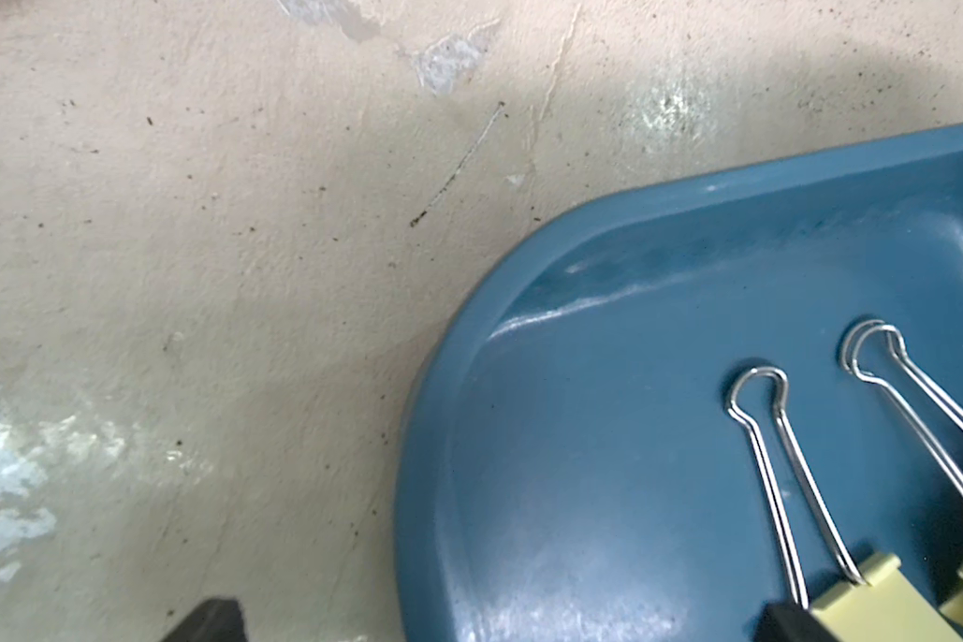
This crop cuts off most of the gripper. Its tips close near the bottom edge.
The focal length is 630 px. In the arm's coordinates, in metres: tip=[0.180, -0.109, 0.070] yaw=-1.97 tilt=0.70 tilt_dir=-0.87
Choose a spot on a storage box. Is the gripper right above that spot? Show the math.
Storage box: pixel (562, 625)
Spot straight below the gripper: (434, 545)
Error right in the picture ≈ 0.031 m
Error up in the picture ≈ -0.020 m
Picture right, in the arm's axes = (cos(yaw), sin(yaw)) = (cos(-1.97), sin(-1.97)) = (-0.389, -0.921)
Picture up, in the arm's axes = (-sin(yaw), cos(yaw)) = (0.921, -0.389)
Move = error right × picture right + error up × picture up = 0.031 × (-0.389, -0.921) + (-0.020) × (0.921, -0.389) = (-0.030, -0.021) m
New position = tip + move = (0.180, -0.109) + (-0.030, -0.021) = (0.150, -0.130) m
Length of the move = √((-0.030)² + (-0.021)²) = 0.037 m
Lined up (within 0.02 m)? 0.037 ≥ 0.02, so no
